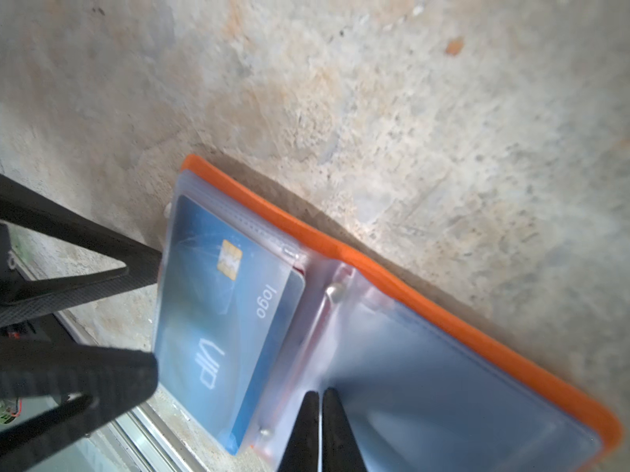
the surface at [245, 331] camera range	3.5 inches
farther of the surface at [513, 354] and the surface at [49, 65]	The surface at [49, 65]
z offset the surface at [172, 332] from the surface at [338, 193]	0.9 inches
